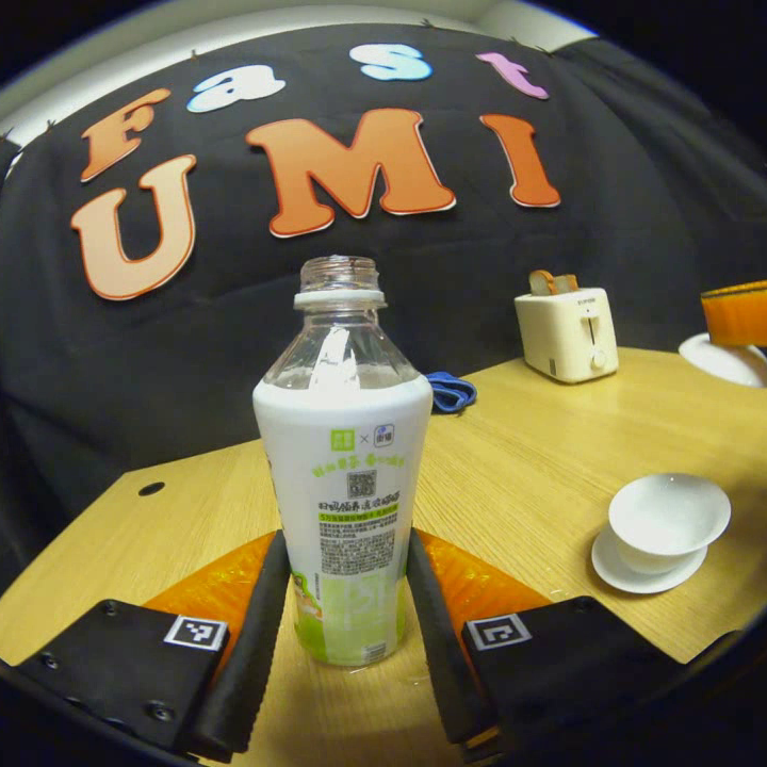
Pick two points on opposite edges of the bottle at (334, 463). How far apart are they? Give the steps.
True size ≈ 4.7 cm
Endpoints: (271, 476), (423, 445)
Size in pixels = √((423 − 271)² + (476 − 445)²) = 155 px
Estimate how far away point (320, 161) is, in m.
0.47
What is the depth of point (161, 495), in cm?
44.0
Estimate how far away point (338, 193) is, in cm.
49.4
